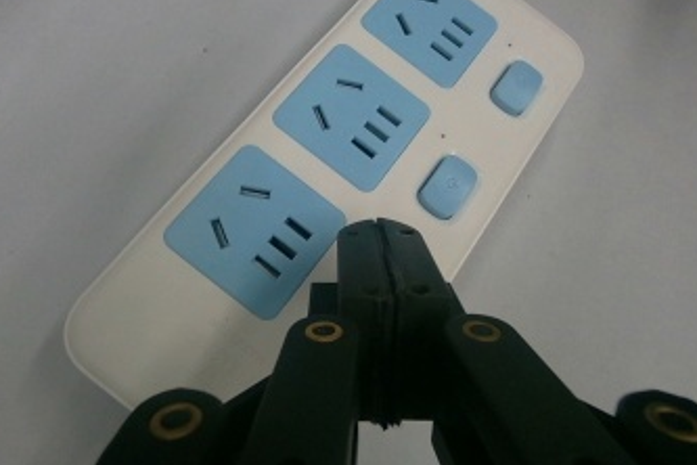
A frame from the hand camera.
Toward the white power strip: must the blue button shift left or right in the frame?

left

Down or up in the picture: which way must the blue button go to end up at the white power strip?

down

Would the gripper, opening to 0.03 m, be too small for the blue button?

no

